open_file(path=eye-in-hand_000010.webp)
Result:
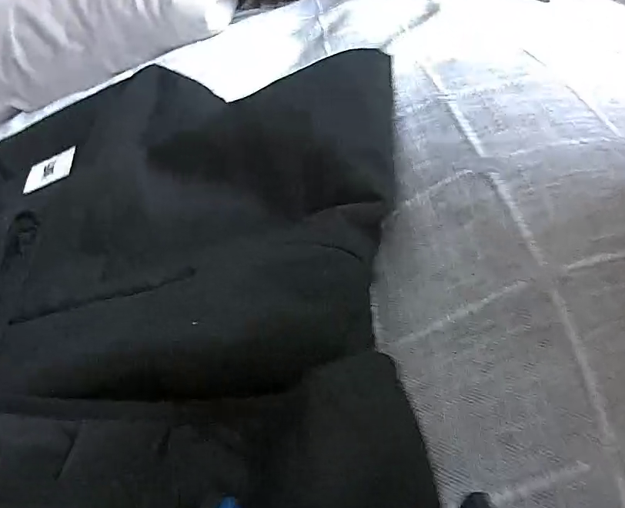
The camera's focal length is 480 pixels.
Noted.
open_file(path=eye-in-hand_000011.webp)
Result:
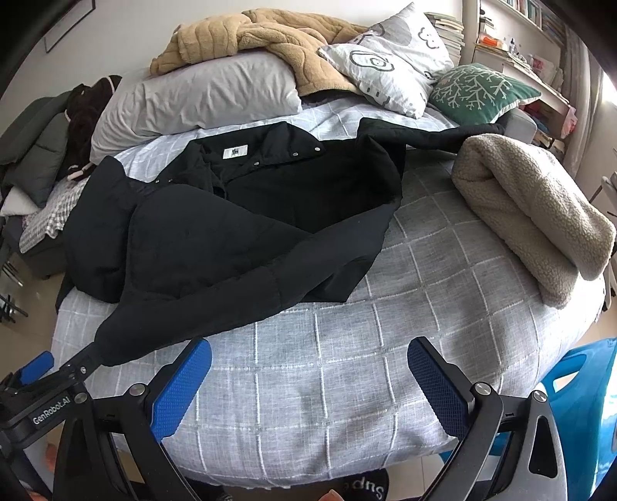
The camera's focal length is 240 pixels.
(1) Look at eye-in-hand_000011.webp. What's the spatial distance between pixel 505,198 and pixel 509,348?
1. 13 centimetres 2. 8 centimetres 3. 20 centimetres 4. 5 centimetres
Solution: 3
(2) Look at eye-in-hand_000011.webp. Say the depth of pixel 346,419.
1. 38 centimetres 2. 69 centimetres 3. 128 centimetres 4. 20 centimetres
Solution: 4
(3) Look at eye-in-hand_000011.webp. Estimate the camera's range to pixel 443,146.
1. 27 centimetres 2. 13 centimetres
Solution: 1
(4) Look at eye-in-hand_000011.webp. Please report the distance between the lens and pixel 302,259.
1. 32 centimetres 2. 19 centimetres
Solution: 2
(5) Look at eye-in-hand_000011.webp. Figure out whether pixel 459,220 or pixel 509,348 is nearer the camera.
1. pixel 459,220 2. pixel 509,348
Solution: 2
